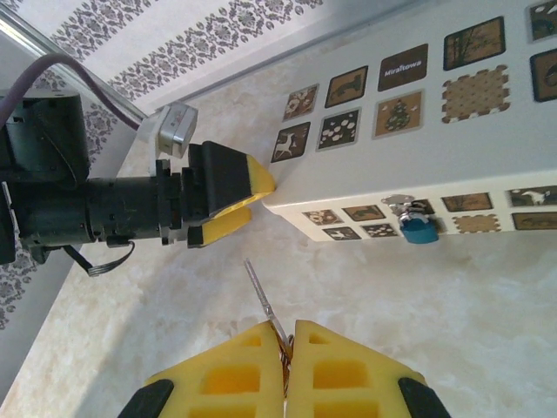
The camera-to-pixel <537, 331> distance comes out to 21.7 cm.
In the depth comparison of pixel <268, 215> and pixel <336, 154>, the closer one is pixel <336, 154>.
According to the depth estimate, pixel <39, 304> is 71.2 cm from the camera.
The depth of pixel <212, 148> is 26.9 cm.
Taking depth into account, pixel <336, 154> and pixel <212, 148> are 9.9 cm apart.
